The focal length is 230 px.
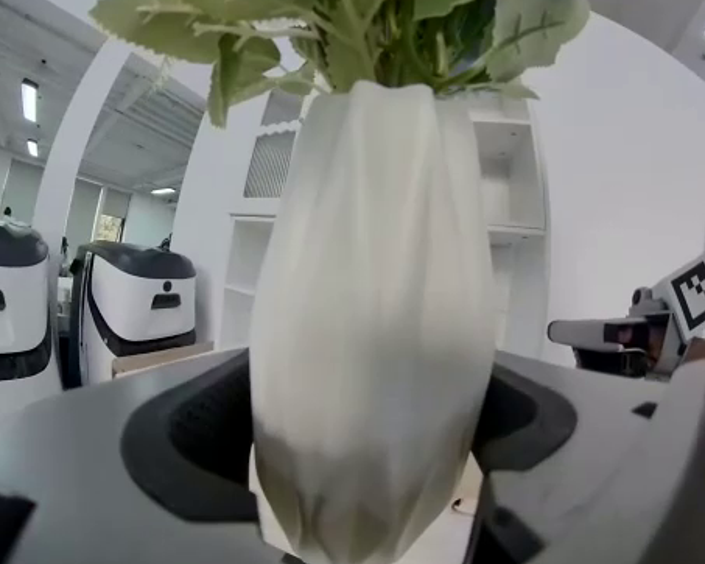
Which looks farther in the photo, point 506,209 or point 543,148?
point 506,209

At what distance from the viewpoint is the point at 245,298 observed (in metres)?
0.86

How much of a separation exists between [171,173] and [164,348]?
4.10 metres

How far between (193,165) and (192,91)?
2.128 feet

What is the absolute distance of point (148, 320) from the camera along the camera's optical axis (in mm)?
872

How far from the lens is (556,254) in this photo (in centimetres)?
45.5

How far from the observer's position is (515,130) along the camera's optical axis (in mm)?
500

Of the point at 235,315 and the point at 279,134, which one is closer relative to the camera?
the point at 279,134

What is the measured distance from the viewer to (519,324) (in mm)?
630

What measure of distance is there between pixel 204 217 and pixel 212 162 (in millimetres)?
379

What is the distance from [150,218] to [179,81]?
4.76 metres

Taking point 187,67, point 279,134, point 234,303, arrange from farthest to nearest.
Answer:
point 187,67, point 234,303, point 279,134

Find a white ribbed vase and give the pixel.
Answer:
[374,340]

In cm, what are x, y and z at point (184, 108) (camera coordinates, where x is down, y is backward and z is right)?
(-160.9, -158.0, -166.3)

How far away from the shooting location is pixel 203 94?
1.31 meters

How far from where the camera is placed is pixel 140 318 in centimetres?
83.5

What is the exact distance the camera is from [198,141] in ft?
4.50

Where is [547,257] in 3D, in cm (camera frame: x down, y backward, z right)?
(-4.0, -47.4, 47.1)
